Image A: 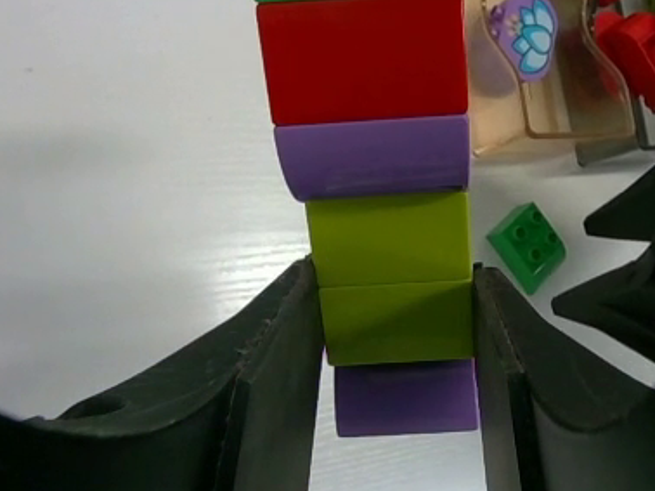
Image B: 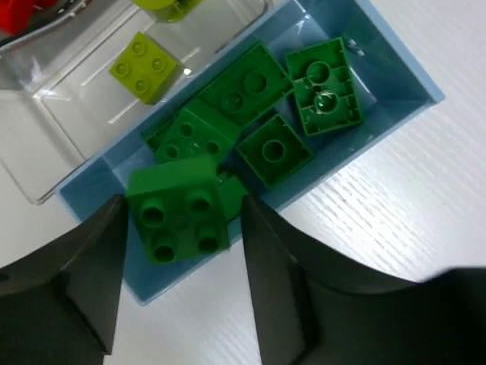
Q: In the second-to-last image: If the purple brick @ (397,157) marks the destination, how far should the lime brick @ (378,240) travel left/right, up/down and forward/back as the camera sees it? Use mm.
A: Right: 4 mm, up: 15 mm, back: 17 mm.
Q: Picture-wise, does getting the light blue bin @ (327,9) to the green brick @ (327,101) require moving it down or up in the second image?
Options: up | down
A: down
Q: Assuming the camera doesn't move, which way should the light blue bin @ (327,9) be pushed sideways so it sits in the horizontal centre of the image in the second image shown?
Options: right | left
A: left
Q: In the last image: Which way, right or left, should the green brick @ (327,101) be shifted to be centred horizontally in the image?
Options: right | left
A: left
